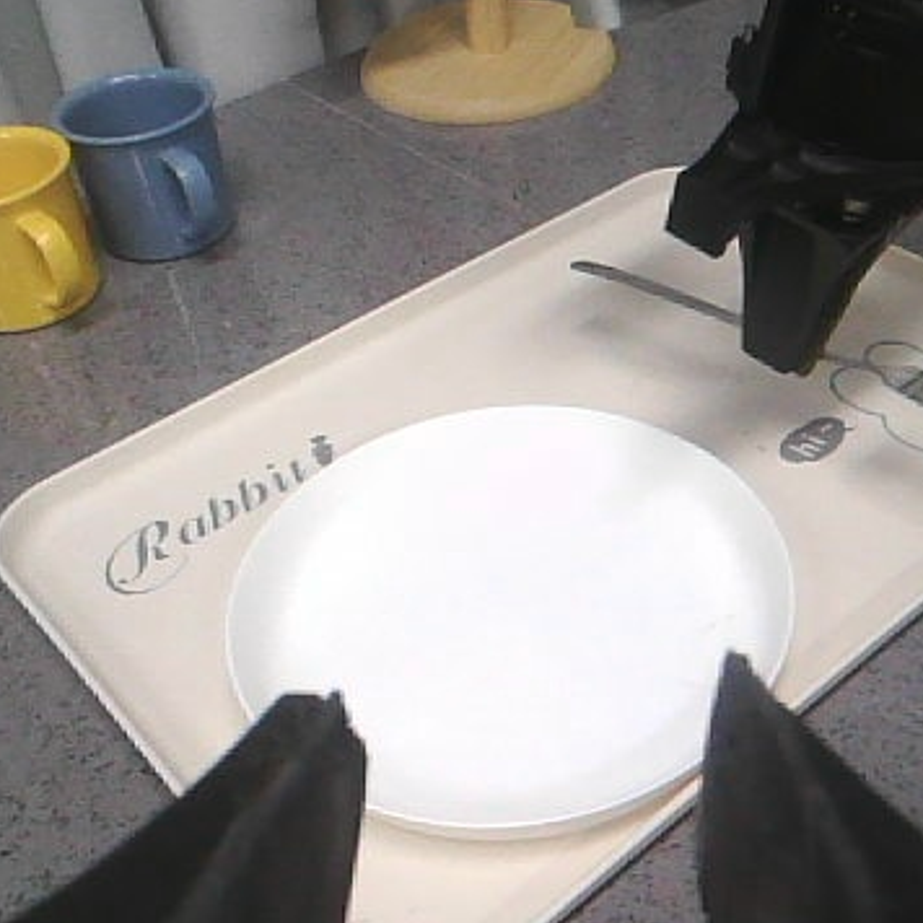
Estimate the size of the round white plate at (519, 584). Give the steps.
Physical size ≈ 17.8 cm
Edges: (229, 622), (792, 622)
Apparent size = 792 - 229 = 563 px
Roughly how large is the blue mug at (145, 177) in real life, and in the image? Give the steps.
Physical size ≈ 9.2 cm
Edges: (127, 74), (160, 261)
Apparent size = √((160 - 127)² + (261 - 74)²) = 190 px
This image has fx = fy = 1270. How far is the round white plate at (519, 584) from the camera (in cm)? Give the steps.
Distance = focal length × physical size / apparent size = 1270 × 17.8 / 563 = 40.2 cm
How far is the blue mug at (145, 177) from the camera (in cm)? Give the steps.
Distance = focal length × physical size / apparent size = 1270 × 9.2 / 190 = 61.5 cm
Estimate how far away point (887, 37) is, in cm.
35.9
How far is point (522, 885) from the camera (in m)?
0.353
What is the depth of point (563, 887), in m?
0.350
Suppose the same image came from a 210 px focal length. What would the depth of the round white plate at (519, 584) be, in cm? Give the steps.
Distance = focal length × physical size / apparent size = 210 × 17.8 / 563 = 6.6 cm
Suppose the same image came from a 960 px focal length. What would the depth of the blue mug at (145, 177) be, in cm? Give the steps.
Distance = focal length × physical size / apparent size = 960 × 9.2 / 190 = 46.5 cm
